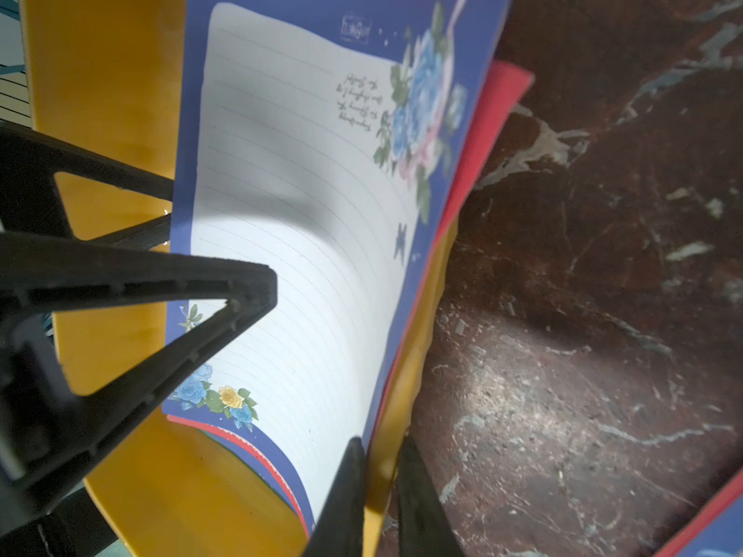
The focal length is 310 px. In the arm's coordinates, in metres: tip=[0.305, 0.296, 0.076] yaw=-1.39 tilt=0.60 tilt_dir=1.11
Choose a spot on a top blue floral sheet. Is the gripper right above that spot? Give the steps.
Top blue floral sheet: pixel (288, 193)
Spot straight below the gripper: (446, 371)
Gap right in the image ≈ -0.066 m
Gap up in the image ≈ 0.078 m
Image right, in the arm's axes = (cos(yaw), sin(yaw)) = (cos(-1.39), sin(-1.39)) = (0.180, -0.984)
Image up, in the arm's axes = (-sin(yaw), cos(yaw)) = (0.984, 0.180)
Move = gap right * image right + gap up * image up = -0.066 * (0.180, -0.984) + 0.078 * (0.984, 0.180) = (0.065, 0.079) m
New position = tip + move = (0.305, 0.296) + (0.065, 0.079) = (0.370, 0.375) m
Length of the move = sqrt(0.065^2 + 0.079^2) = 0.102 m
Lined up (within 0.02 m)? 0.102 >= 0.02, so no
